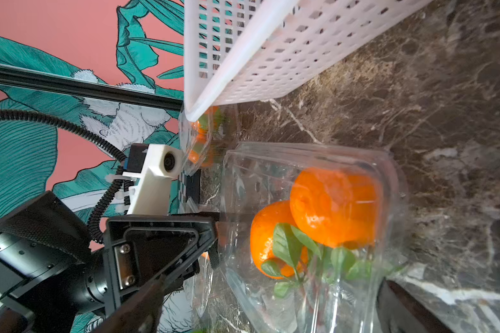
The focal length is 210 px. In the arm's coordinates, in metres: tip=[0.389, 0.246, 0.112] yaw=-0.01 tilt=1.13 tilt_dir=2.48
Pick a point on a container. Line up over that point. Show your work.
Container: at (272, 26)
Going straight down, the gripper lands at: (394, 259)
Error right in the picture ≈ 0.019 m (as if seen from straight overhead; perspective puts the point's pixel left of the landing spot)
Error up in the picture ≈ 0.101 m
Picture right, in the arm's axes = (cos(yaw), sin(yaw)) = (cos(-0.01), sin(-0.01)) = (1.000, -0.010)
Picture up, in the arm's axes = (-sin(yaw), cos(yaw)) = (0.010, 1.000)
Move = error right × picture right + error up × picture up = 0.019 × (1.000, -0.010) + 0.101 × (0.010, 1.000) = (0.020, 0.101) m
New position = tip + move = (0.389, 0.246) + (0.020, 0.101) = (0.409, 0.347) m
Distance to move = √(0.020² + 0.101²) = 0.103 m
Lined up before the move (within 0.02 m)? 0.103 ≥ 0.02, so no
